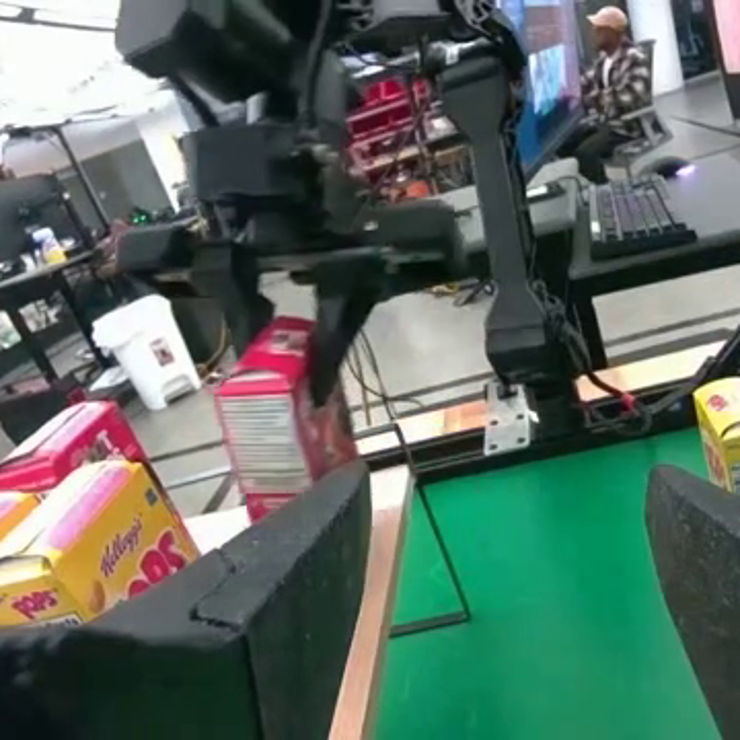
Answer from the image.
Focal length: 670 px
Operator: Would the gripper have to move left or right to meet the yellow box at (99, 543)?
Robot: Left
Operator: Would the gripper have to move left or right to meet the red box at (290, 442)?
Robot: Left
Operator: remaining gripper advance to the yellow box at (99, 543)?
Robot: 12.1cm
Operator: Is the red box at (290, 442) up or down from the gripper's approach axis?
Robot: Down
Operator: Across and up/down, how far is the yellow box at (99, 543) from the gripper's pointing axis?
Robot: Left by 14.6cm, down by 9.3cm
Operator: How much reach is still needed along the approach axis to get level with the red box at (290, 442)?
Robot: 20.1cm
